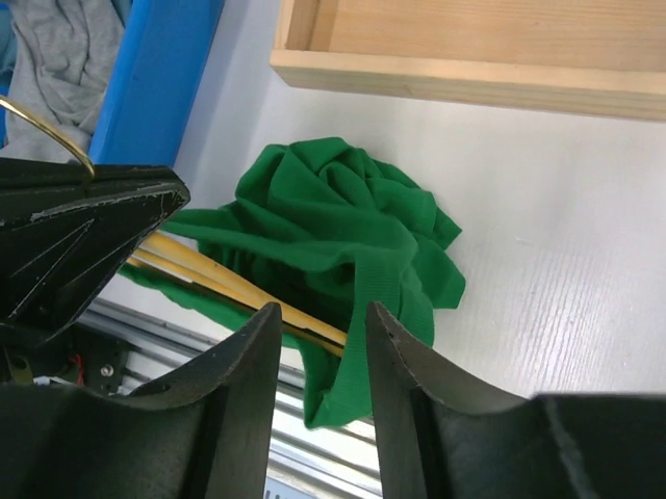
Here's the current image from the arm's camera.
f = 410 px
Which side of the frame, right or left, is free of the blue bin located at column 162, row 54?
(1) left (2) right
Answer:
(2) right
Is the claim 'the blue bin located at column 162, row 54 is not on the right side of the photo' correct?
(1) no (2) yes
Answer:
(2) yes
